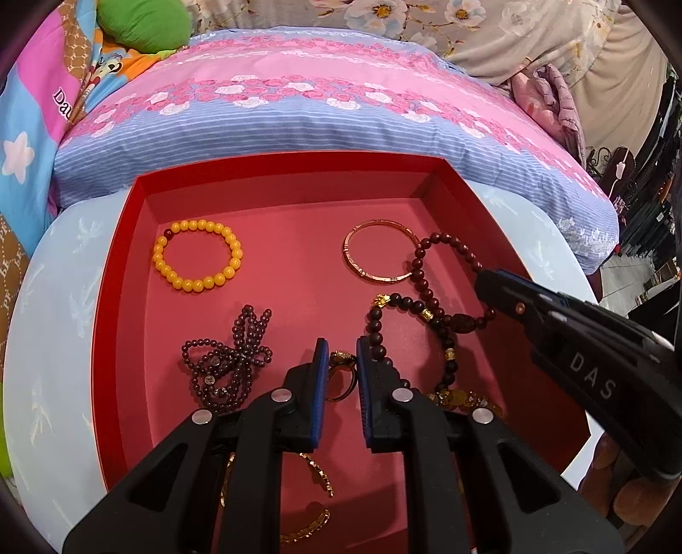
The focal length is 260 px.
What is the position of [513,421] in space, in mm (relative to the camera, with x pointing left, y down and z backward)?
(-119, 100, -131)

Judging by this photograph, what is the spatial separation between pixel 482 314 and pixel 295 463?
15.8 centimetres

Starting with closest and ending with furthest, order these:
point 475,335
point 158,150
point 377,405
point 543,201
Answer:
point 377,405, point 475,335, point 158,150, point 543,201

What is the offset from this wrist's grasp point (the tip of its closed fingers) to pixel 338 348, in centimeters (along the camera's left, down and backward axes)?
(0.1, 0.6, -1.4)

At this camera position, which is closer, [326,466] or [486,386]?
[326,466]

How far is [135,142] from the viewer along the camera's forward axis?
0.603ft

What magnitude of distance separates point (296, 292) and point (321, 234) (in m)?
0.050

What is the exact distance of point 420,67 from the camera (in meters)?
0.533

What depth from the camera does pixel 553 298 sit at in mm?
102

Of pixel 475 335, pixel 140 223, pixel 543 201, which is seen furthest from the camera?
pixel 543 201

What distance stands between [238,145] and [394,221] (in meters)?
0.171

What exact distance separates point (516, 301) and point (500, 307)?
13 millimetres

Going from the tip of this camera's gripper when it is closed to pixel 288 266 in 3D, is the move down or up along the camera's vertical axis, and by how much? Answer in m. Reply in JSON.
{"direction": "up", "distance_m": 0.042}

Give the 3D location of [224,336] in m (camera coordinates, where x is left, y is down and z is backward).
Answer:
(0.066, 0.034, -0.135)

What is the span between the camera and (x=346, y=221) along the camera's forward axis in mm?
196

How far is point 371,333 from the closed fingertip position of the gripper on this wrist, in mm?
28

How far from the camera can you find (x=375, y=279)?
0.559ft

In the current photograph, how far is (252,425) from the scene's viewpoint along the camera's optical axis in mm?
60

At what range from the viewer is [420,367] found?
0.478 ft

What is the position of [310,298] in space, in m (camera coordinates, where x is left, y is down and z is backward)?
(0.019, 0.013, -0.158)

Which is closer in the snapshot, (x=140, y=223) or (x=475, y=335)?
(x=140, y=223)

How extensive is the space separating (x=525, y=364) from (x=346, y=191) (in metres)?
0.183

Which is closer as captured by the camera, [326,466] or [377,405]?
[377,405]

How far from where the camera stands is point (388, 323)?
15.8cm

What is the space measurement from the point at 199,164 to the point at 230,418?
0.148 meters

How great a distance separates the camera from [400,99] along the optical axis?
30.8 centimetres

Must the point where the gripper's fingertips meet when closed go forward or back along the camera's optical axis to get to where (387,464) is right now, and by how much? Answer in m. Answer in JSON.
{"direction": "back", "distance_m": 0.019}
